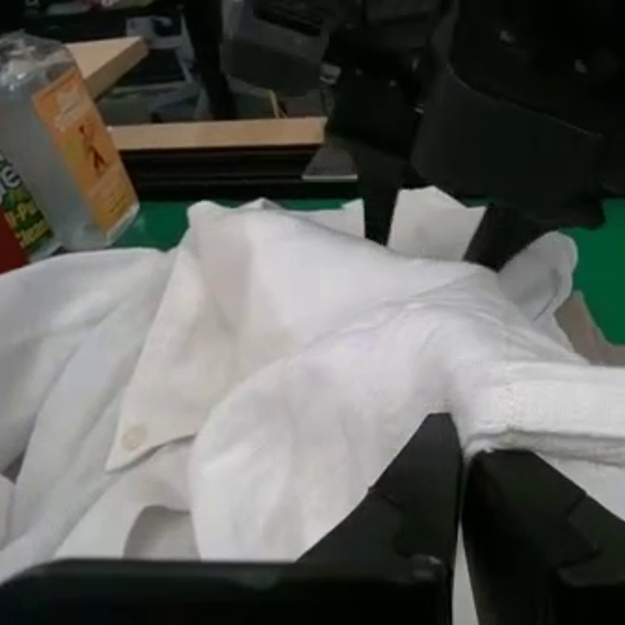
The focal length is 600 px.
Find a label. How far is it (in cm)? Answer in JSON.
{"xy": [64, 103], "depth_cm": 44.1}
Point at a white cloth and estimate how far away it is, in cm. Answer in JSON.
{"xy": [142, 352], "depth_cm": 24.3}
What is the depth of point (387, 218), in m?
0.231
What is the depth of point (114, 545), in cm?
18.0
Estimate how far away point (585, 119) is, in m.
0.140
